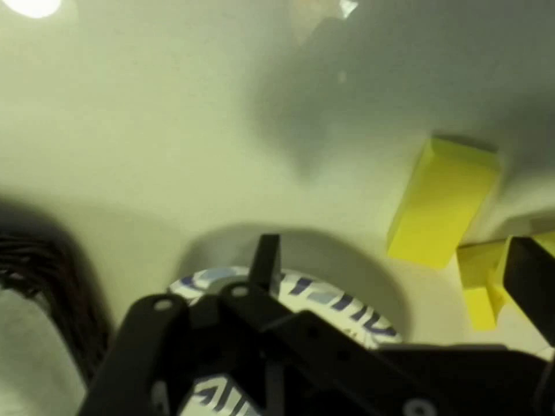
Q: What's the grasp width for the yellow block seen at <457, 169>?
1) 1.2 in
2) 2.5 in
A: 1
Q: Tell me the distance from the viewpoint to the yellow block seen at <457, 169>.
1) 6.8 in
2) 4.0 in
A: 1
